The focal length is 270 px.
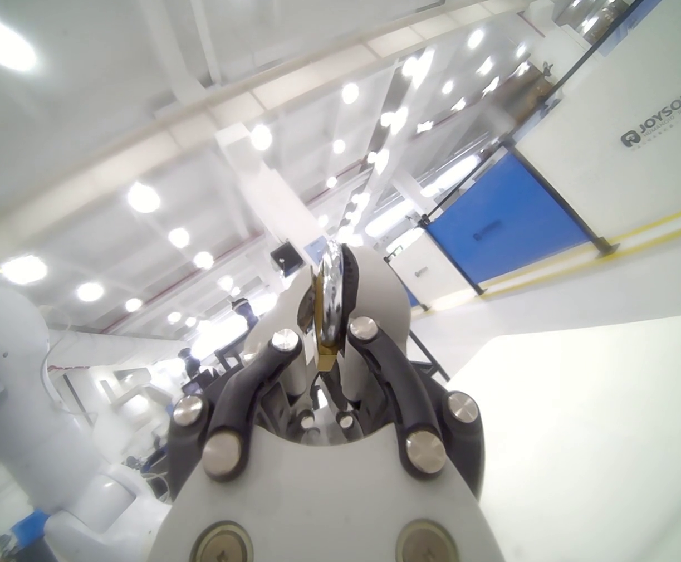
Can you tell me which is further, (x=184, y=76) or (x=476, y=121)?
(x=476, y=121)

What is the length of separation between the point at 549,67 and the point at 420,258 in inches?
155.73

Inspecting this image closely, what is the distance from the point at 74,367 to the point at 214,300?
8.916ft

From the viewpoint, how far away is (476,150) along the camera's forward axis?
5648 mm

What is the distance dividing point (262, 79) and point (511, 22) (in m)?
4.522

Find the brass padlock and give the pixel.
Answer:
[322, 322]

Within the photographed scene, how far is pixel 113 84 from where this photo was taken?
227.0 centimetres

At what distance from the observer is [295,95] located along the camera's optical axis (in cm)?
295.1

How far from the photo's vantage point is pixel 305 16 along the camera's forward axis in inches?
111.34

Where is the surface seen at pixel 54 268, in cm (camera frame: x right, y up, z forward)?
(-363.4, 15.5, 308.9)

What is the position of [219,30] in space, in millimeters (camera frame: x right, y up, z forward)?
(-1223, 2534, 2454)

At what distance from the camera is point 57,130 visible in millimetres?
2231

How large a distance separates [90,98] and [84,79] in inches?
6.90

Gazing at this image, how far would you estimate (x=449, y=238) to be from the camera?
350.0 cm

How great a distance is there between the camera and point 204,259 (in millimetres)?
4924

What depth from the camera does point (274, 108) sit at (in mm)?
2884

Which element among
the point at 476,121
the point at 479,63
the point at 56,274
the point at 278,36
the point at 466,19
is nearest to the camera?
the point at 278,36
